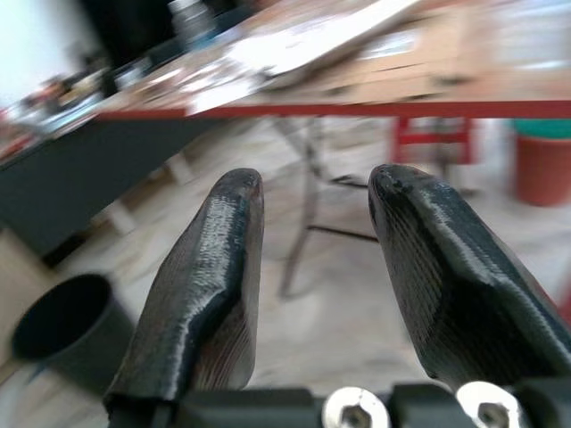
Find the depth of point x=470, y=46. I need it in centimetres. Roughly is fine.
42 cm

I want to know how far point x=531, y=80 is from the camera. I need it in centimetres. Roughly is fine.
34 cm

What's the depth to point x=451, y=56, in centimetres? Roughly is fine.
41 cm

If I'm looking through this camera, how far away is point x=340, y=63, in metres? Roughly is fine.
0.50 m

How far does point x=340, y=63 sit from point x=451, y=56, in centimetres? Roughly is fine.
15 cm

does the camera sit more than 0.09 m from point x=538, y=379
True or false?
false

